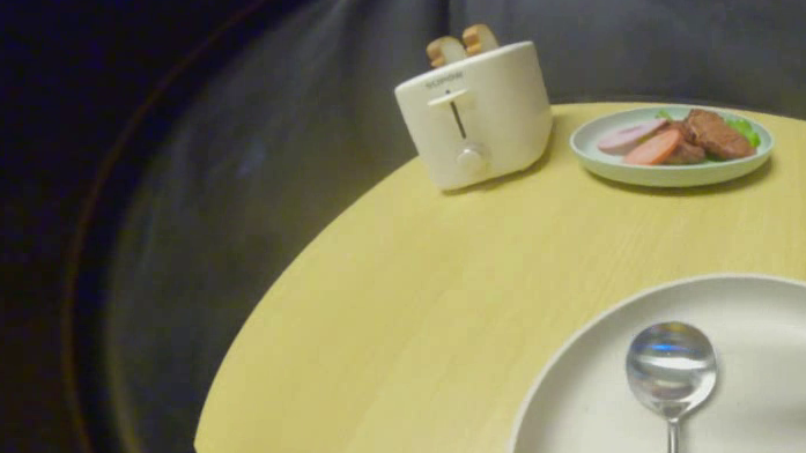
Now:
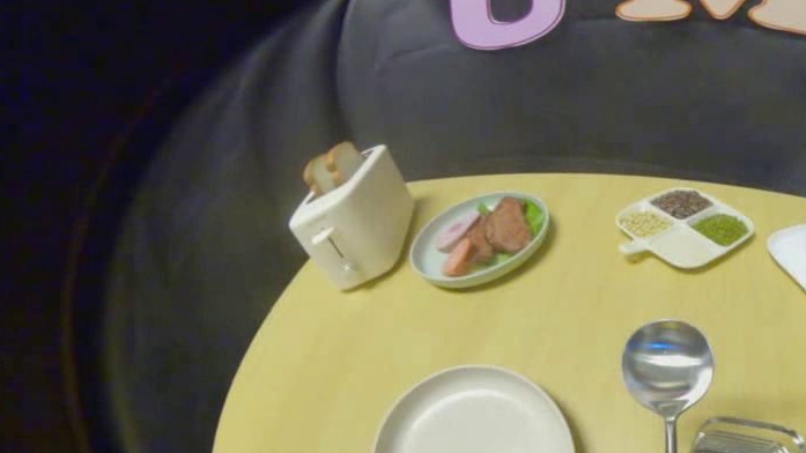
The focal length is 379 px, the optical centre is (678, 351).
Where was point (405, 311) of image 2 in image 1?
[555, 215]
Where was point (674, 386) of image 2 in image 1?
moved
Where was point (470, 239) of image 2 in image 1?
[670, 134]
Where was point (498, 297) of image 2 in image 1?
[725, 205]
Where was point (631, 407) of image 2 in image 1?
out of view
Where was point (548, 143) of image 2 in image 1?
[717, 81]
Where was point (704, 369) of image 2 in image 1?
moved
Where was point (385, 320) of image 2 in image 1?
[520, 222]
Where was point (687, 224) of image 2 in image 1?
out of view
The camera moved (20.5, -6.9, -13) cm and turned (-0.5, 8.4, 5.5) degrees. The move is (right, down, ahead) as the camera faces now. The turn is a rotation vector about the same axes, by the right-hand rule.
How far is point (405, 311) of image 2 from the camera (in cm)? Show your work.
Match in image 1: (555, 215)
Lens distortion: too large to triangulate
Depth ≈ 41.3 cm
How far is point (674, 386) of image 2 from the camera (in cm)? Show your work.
Match in image 1: it moved, so can't triangulate
Depth ≈ 16.1 cm
